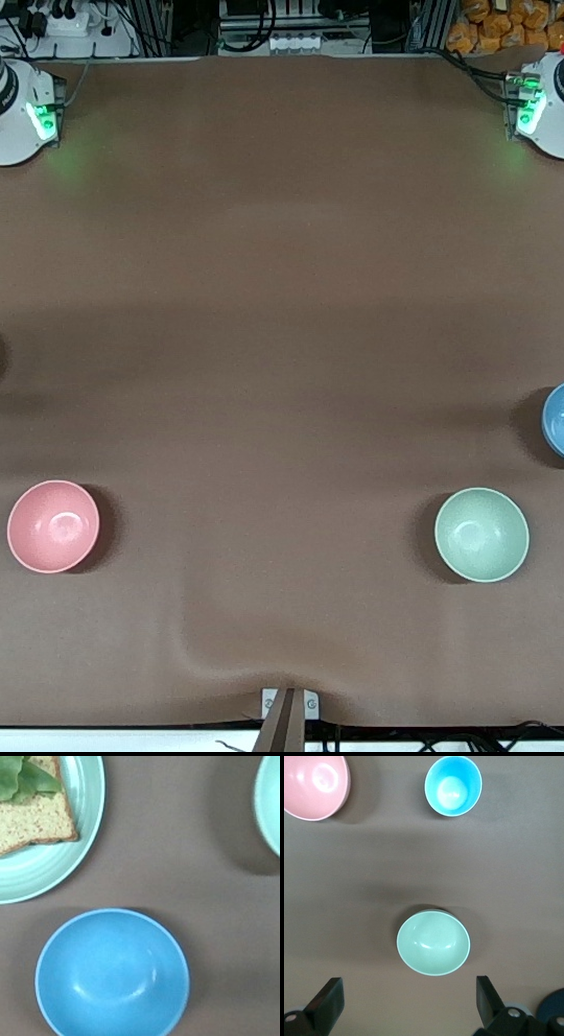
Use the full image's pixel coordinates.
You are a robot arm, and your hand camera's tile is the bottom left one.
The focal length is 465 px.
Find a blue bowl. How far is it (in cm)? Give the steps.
Pixel: (112, 980)
Edge pixels: (35, 982), (189, 982)
Apparent span = 189 - 35 = 154 px
Physical span ≈ 13.7 cm
Depth = focal length * physical span / apparent span = 465 * 13.7 / 154 = 41.4 cm
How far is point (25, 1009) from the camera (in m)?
0.471
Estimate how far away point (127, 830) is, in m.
0.428
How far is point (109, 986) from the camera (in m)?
0.456
